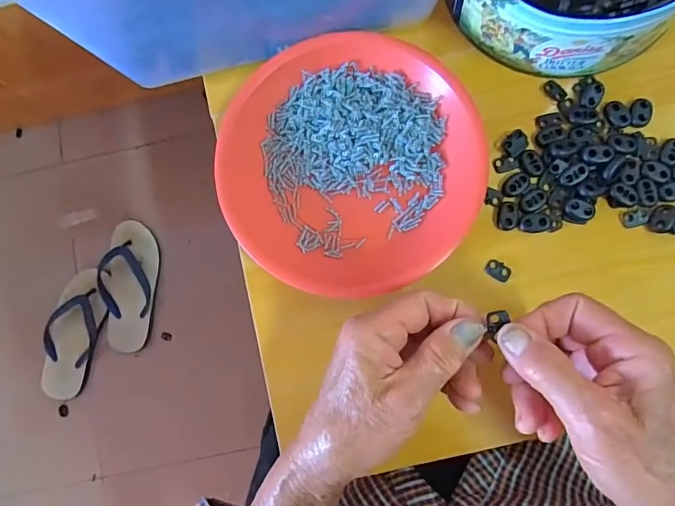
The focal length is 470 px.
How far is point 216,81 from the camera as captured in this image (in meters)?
0.384

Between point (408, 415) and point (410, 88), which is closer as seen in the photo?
point (408, 415)

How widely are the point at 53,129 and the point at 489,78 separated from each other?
865mm

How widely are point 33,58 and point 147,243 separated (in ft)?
1.130

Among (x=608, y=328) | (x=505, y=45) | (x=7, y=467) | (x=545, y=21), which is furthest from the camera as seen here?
(x=7, y=467)

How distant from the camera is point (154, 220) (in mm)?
904

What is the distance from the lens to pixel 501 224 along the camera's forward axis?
14.06 inches

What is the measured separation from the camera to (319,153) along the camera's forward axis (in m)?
0.364

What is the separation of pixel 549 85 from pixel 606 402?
0.816ft

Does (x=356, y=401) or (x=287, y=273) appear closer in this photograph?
(x=356, y=401)

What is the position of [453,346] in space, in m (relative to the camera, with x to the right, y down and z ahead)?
(0.064, 0.052, 0.260)

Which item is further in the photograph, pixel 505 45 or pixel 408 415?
pixel 505 45

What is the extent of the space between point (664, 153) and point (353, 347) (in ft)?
0.925

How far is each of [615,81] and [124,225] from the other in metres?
0.800

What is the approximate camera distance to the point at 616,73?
1.174 feet

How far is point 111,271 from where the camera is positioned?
86.0 cm

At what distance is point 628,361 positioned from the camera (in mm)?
233

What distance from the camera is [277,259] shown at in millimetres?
347

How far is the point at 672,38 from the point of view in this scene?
358mm

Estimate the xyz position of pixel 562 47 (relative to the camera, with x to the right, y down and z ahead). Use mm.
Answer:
(156, -143, 327)

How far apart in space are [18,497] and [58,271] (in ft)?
1.357

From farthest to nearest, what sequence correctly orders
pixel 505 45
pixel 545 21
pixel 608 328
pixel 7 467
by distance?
1. pixel 7 467
2. pixel 505 45
3. pixel 545 21
4. pixel 608 328

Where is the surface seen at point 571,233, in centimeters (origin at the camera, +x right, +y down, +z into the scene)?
(17.3, -1.4, 34.9)
